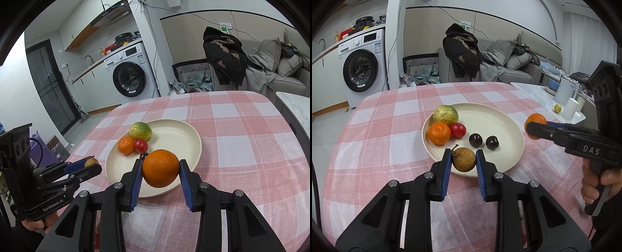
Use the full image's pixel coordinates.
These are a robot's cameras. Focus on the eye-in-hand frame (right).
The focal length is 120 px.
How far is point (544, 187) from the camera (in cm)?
17.8
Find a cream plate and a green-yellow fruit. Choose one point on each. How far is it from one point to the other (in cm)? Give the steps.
Cream plate: at (497, 124), depth: about 32.0 cm
Green-yellow fruit: at (445, 115), depth: about 25.9 cm
Offset in the image plane: about 13.5 cm
Depth offset = 32.0 - 25.9 = 6.1 cm
Straight-line distance = sqrt(offset in the image plane^2 + depth offset^2) = sqrt(13.5^2 + 6.1^2) = 14.8 cm
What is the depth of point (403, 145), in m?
0.240
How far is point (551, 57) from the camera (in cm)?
239.9
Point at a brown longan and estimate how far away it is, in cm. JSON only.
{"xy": [464, 159], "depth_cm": 11.3}
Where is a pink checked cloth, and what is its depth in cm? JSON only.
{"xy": [389, 135], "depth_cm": 25.4}
